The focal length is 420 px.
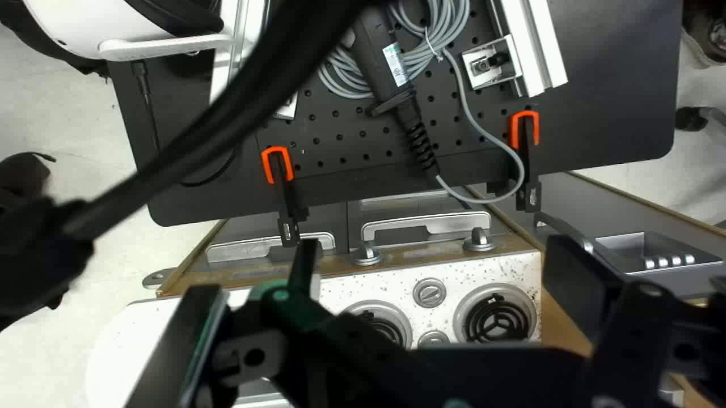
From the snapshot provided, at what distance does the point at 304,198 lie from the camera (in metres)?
0.476

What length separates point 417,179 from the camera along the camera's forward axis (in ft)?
1.535

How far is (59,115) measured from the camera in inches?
47.52

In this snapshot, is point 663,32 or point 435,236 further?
point 435,236

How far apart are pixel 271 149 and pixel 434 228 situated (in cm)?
39.6

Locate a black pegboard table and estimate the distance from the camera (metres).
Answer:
[340, 136], 0.458 metres

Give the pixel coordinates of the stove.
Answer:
(369, 289)

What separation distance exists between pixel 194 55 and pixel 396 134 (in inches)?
8.88

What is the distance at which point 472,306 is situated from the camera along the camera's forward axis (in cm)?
68.7

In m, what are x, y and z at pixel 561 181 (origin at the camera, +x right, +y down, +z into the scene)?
(0.449, -0.053, 0.939)

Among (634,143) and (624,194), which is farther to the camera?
(624,194)

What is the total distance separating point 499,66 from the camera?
42.4 centimetres

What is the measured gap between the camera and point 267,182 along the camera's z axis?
47.7cm

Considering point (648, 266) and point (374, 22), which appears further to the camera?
point (648, 266)

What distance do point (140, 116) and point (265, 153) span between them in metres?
0.141

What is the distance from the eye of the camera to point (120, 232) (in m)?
1.293

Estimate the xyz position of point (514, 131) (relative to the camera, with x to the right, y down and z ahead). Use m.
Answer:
(0.160, -0.077, 0.438)

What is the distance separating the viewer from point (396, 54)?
0.392 meters

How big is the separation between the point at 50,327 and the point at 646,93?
1703 mm
